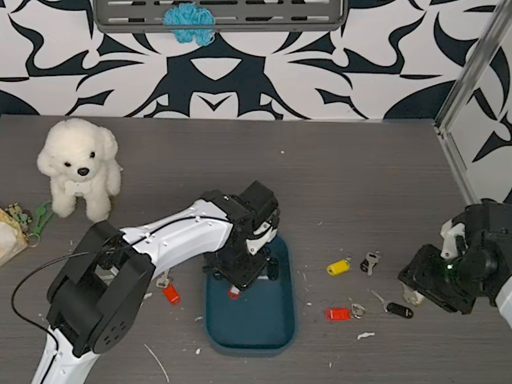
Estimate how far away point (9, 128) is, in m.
1.228
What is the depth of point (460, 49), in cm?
110.5
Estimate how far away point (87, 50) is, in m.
1.106
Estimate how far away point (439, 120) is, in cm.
125.6
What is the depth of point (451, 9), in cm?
103.7
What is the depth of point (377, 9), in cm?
103.7
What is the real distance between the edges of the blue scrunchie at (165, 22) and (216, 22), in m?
0.096
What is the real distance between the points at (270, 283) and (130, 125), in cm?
55.3
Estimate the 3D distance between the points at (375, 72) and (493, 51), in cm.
24.6
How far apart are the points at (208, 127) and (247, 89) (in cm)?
13.8
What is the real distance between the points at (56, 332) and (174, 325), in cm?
36.6
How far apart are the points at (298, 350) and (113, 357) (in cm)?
32.7
